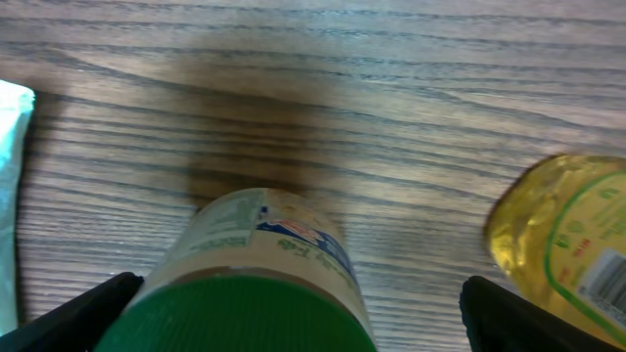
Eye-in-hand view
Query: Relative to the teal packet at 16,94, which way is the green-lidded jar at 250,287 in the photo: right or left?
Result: Right.
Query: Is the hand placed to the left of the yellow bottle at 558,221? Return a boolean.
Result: True
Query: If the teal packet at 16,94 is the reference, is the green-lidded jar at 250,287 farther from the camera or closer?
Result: Closer.
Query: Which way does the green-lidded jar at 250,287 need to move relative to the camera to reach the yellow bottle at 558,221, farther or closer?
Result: Farther.
